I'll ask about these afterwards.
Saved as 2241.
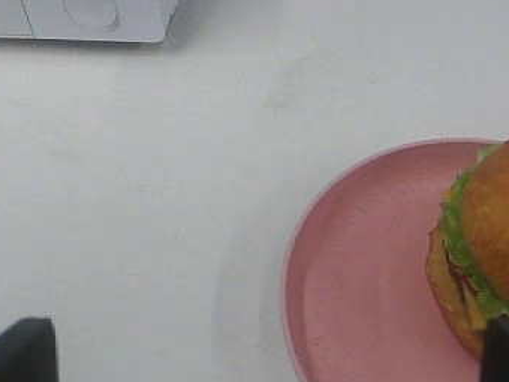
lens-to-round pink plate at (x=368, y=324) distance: 39cm
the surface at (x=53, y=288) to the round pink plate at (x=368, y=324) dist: 17cm
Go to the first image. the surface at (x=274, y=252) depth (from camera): 43cm
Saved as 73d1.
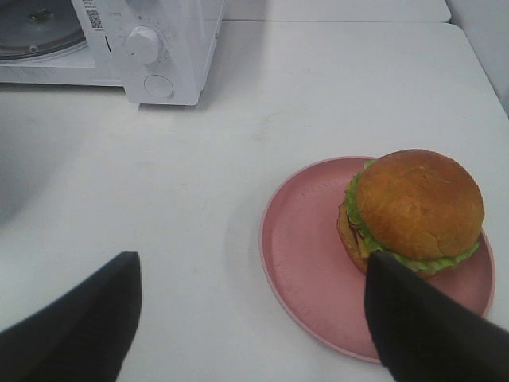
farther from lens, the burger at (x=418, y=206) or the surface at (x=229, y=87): the surface at (x=229, y=87)
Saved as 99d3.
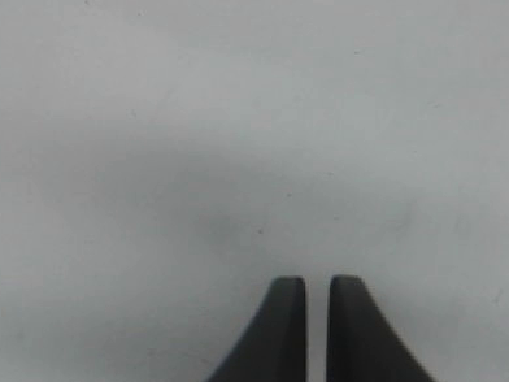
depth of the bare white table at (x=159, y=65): 24cm
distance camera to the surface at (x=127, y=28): 23cm
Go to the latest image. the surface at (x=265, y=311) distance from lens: 10cm
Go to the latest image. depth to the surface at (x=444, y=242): 27cm
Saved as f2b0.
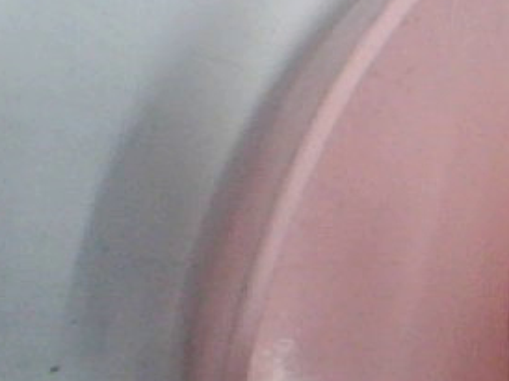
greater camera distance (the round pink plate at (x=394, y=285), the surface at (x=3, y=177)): the round pink plate at (x=394, y=285)
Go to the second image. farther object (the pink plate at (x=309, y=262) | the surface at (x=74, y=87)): the surface at (x=74, y=87)
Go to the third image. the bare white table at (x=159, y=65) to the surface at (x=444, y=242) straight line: 14cm
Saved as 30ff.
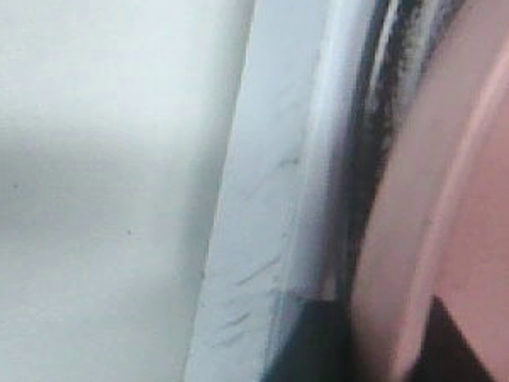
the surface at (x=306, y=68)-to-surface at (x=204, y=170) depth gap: 5cm
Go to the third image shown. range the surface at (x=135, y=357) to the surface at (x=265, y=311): 18cm
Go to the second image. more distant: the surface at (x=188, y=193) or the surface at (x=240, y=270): the surface at (x=188, y=193)
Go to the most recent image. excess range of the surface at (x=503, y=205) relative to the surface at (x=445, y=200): 4cm
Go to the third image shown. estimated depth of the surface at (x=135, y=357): 27cm
